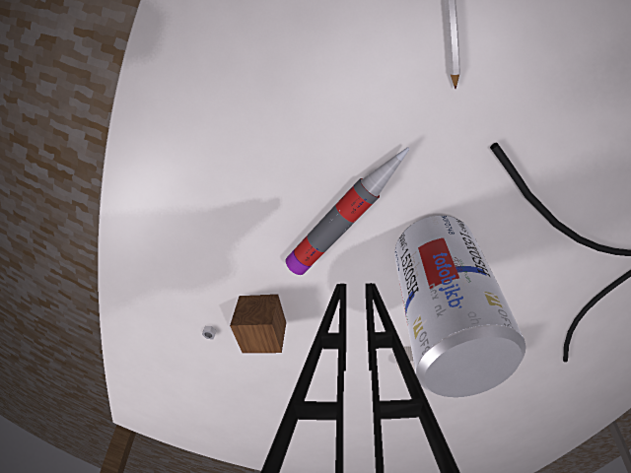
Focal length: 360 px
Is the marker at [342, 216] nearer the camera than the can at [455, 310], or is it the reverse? The can.
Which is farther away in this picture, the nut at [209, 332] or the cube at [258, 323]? The nut.
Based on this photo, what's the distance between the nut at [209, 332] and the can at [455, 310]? 25.2 centimeters.
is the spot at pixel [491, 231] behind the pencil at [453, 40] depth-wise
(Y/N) Y.
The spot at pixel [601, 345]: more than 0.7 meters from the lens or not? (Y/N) N.
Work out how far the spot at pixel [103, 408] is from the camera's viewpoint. 205.9 centimeters.
